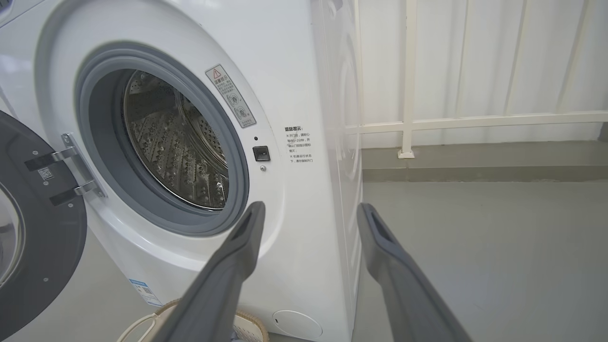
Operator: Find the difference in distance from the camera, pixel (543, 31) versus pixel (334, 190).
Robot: Approx. 43.1 cm.
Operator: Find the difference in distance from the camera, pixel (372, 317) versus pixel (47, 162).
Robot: Approx. 14.5 cm.
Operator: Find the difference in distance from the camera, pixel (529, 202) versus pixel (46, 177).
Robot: Approx. 39.9 cm.
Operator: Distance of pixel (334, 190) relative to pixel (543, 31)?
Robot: Approx. 102.0 cm.
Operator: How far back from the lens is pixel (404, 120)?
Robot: Approx. 95.9 cm.
